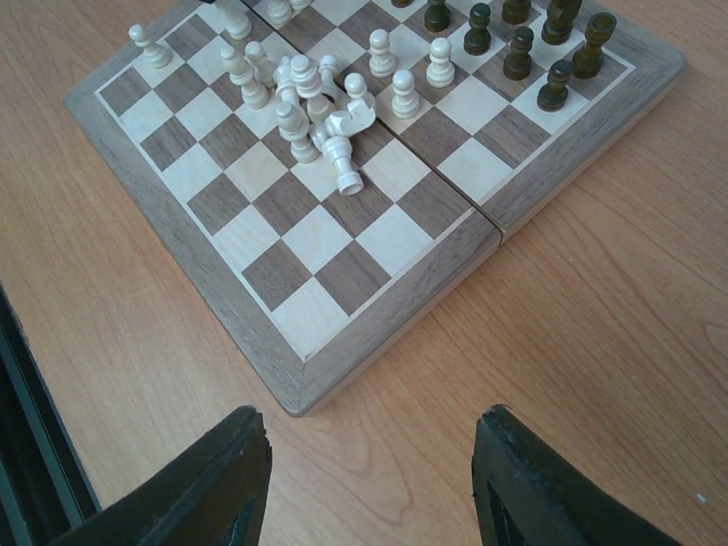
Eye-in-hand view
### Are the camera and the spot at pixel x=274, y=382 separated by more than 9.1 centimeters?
Yes

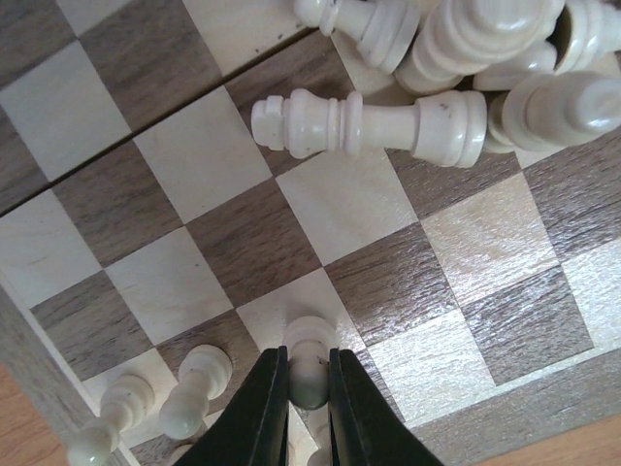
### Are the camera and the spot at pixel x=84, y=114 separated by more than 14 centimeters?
No

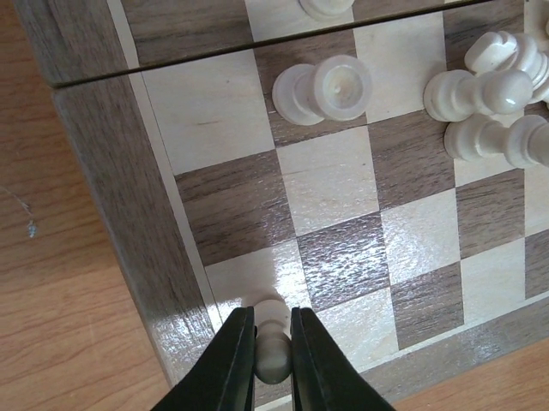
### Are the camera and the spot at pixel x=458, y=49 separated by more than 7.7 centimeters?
Yes

